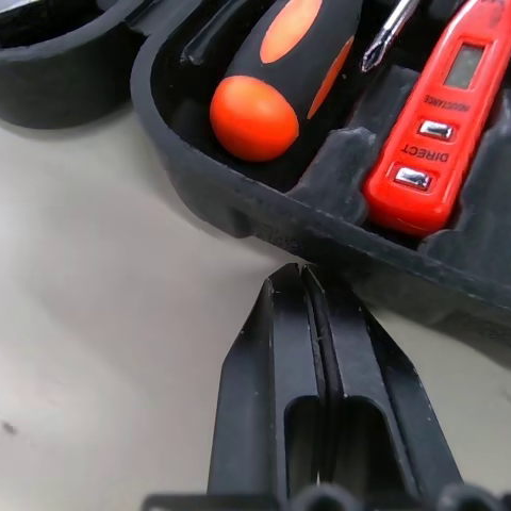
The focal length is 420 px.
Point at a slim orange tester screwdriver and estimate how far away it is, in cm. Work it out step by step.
Pixel: (413, 185)
Endpoints: (410, 97), (483, 125)
Span in pixels = sqrt((483 - 410)^2 + (125 - 97)^2) = 78 px
Physical span ≈ 1.7 cm
Distance from the camera = focal length * physical span / span in pixels = 420 * 1.7 / 78 = 9.2 cm
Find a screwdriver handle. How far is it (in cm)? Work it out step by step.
Pixel: (283, 71)
Endpoints: (243, 44), (326, 94)
Span in pixels = sqrt((326 - 243)^2 + (94 - 44)^2) = 97 px
Physical span ≈ 2.3 cm
Distance from the camera = focal length * physical span / span in pixels = 420 * 2.3 / 97 = 10.0 cm
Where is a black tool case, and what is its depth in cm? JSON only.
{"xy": [465, 281], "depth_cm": 7.3}
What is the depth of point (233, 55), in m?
0.102
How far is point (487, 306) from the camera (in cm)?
7.2
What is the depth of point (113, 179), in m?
0.111
